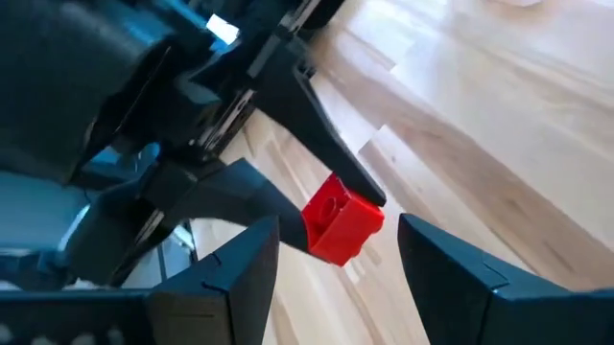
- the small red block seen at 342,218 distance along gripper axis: 0.9 inches.
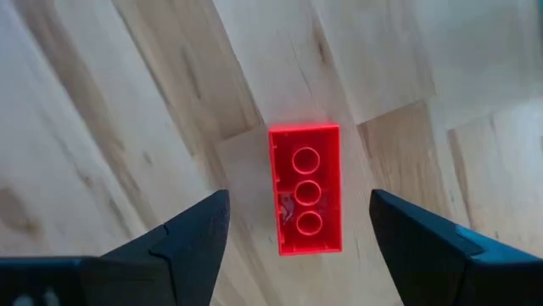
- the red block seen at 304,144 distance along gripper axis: 1.0 inches.
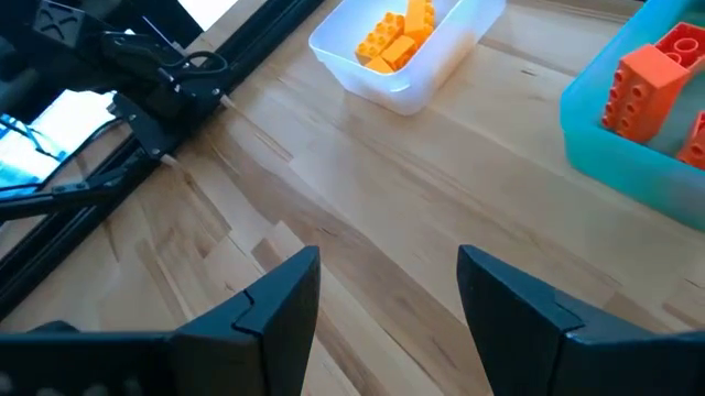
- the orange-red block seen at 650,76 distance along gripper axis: 5.3 inches.
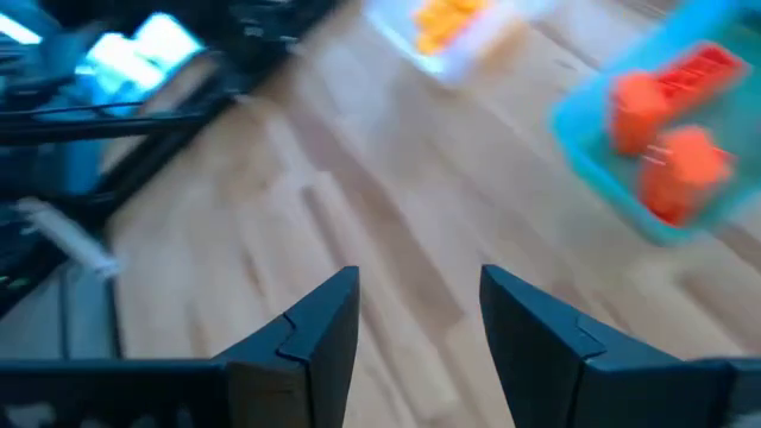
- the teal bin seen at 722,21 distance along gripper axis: 9.4 inches.
